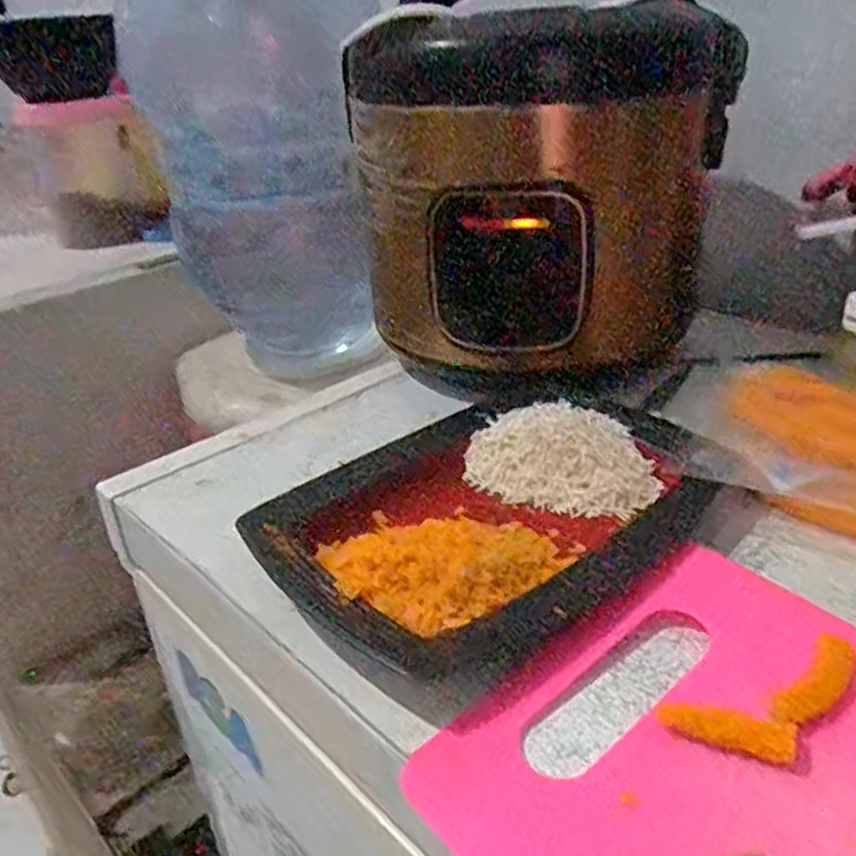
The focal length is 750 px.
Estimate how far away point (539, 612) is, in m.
0.393
